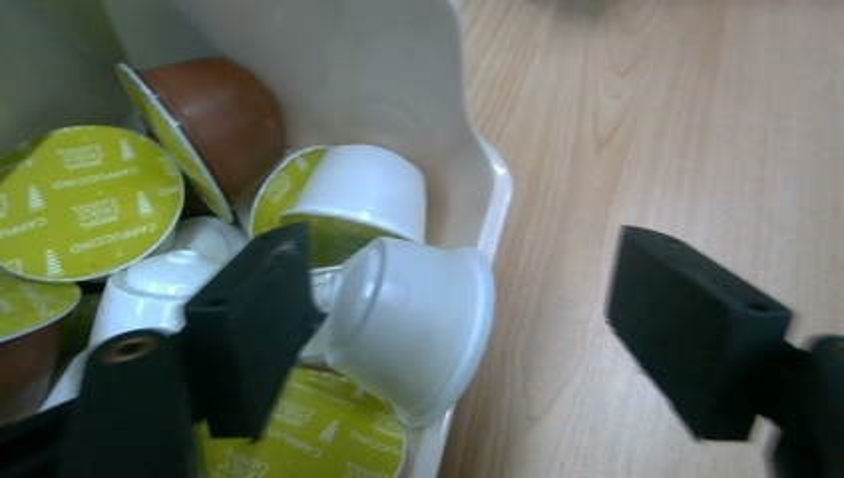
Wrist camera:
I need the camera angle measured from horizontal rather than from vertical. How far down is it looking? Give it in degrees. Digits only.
67
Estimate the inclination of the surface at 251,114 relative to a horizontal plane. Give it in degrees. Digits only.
61
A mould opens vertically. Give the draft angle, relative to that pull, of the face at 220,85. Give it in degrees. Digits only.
53
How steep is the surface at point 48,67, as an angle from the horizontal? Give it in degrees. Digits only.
82
